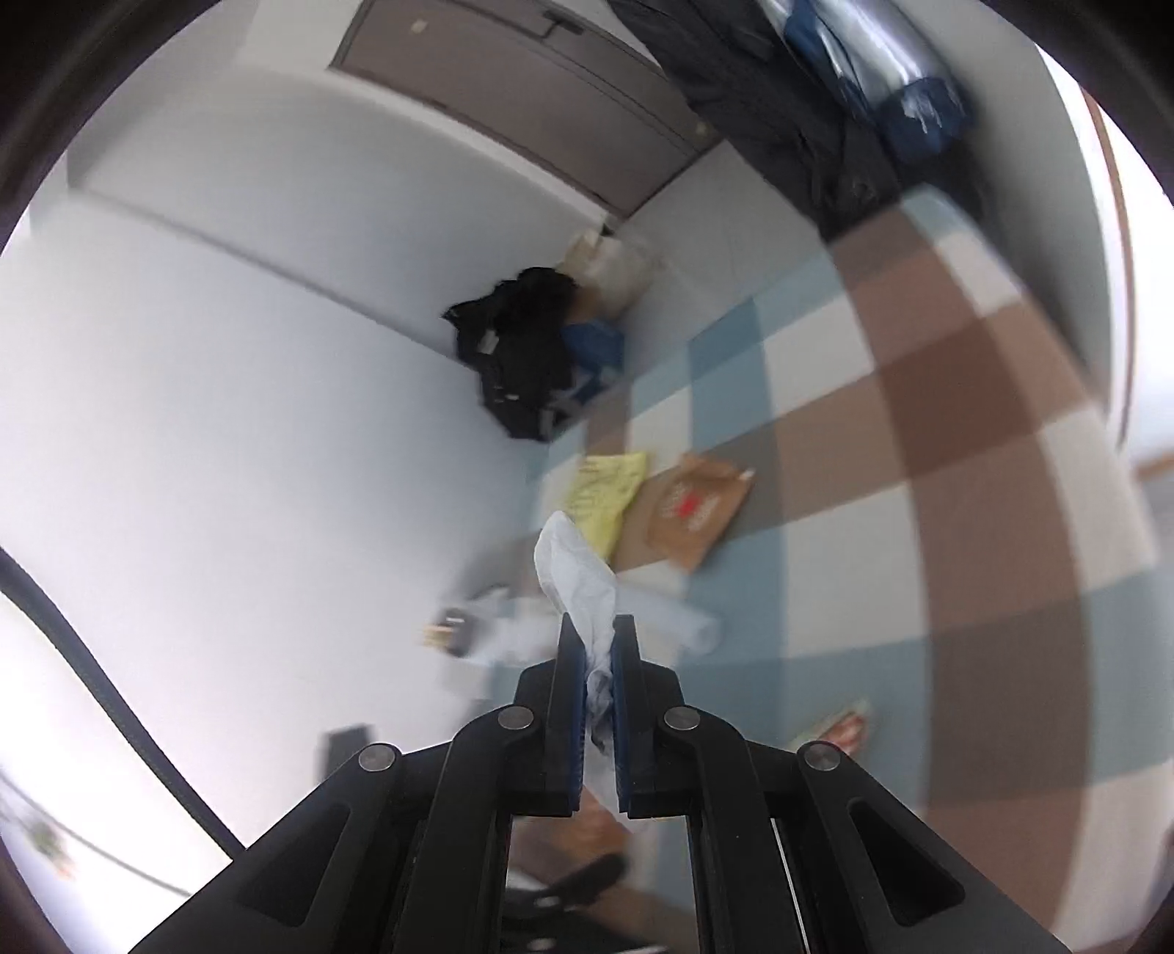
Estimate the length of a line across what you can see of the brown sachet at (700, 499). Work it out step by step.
Real size ≈ 6.2 cm
Endpoints: (667, 557), (723, 461)
Apparent size = √((723 - 667)² + (557 - 461)²) = 111 px
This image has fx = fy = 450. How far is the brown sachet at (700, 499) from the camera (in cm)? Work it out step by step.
Depth = focal length × real size / apparent size = 450 × 6.2 / 111 = 25.1 cm
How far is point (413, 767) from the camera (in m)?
0.064
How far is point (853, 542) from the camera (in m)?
0.166
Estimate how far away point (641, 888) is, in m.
0.169
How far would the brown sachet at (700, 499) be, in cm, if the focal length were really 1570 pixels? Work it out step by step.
Depth = focal length × real size / apparent size = 1570 × 6.2 / 111 = 87.7 cm
